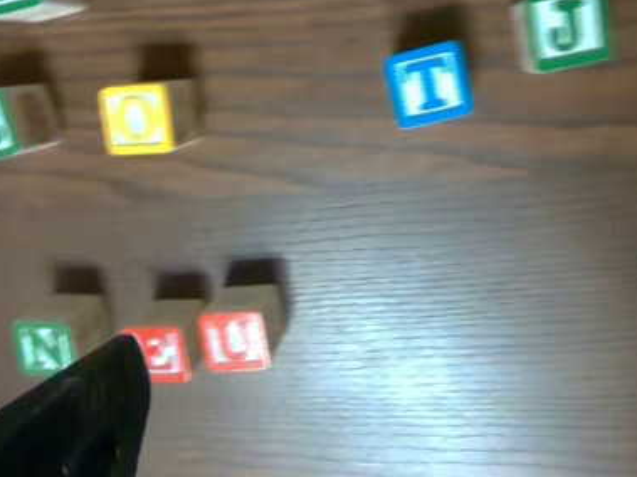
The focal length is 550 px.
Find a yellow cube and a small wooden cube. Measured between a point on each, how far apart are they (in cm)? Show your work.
Yellow cube: at (148, 113), depth ≈ 23.4 cm
Small wooden cube: at (2, 118), depth ≈ 24.1 cm
Offset across the image ≈ 6.9 cm
Depth offset = 24.1 − 23.4 = 0.7 cm
Straight-line distance = √(offset across the image² + depth offset²) = √(6.9² + 0.7²) = 6.9 cm
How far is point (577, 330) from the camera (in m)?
0.270
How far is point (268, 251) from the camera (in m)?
0.276
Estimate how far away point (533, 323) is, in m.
0.271
